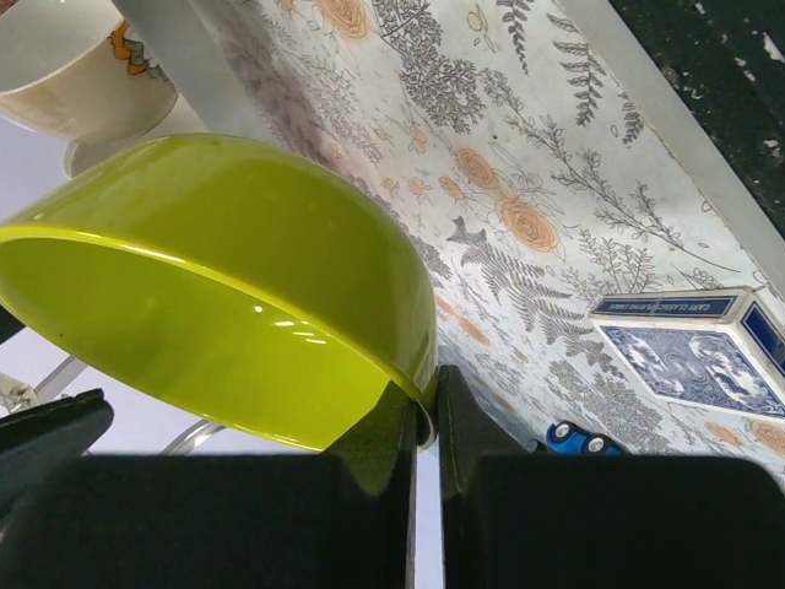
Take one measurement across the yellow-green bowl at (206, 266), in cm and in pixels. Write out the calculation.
True span: about 8.4 cm
Edges: (37, 202), (435, 359)
Apparent span = sqrt((435 - 37)^2 + (359 - 202)^2) = 428 px
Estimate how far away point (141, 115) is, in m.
0.301
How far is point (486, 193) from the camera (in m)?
0.294
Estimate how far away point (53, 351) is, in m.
0.704
